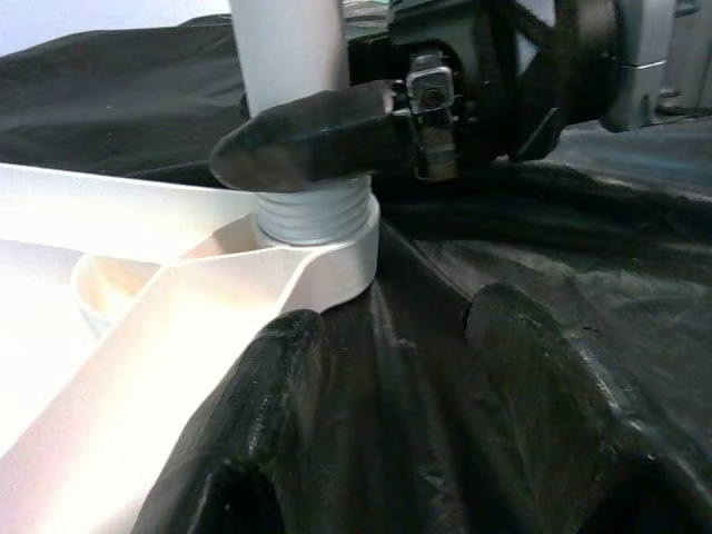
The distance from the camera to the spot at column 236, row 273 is 7 in.
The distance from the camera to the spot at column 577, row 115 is 6 in.
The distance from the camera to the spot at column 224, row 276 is 7 in.
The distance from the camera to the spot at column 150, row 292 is 6 in.
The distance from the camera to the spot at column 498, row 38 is 5 in.
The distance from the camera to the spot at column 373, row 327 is 7 in.
